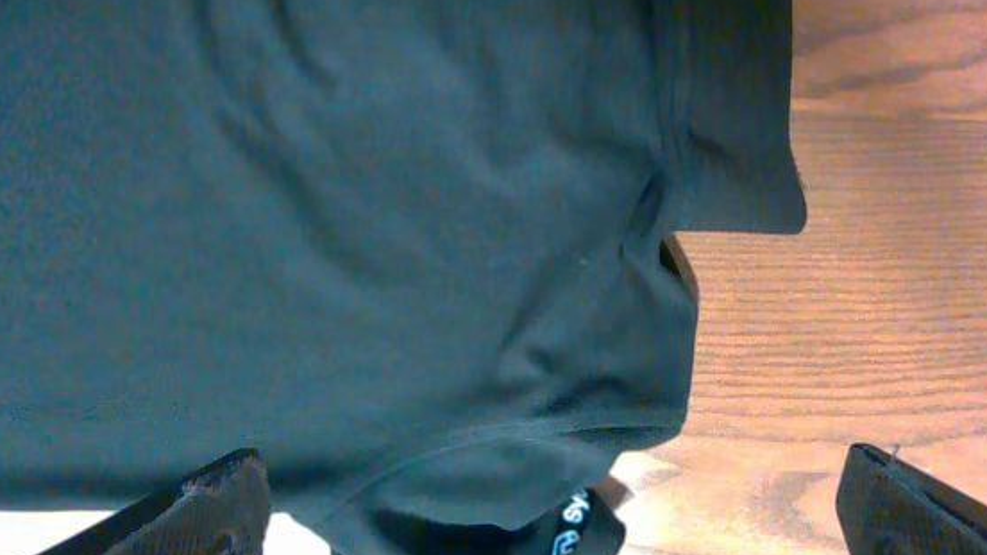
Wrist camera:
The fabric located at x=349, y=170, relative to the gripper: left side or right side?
Left.
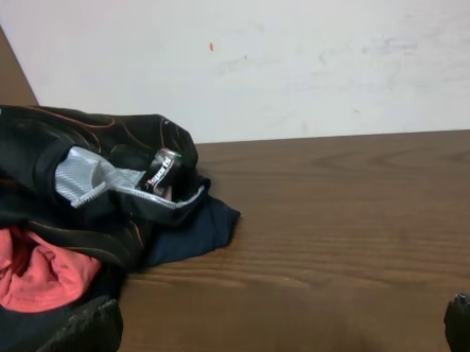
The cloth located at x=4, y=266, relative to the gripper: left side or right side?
Left.
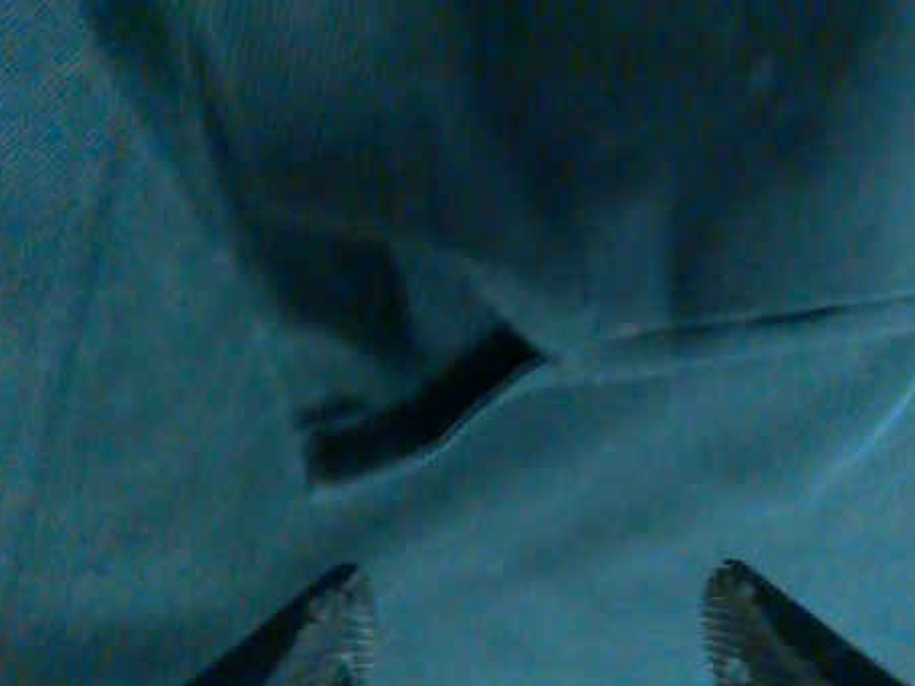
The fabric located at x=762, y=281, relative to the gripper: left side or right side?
Right.
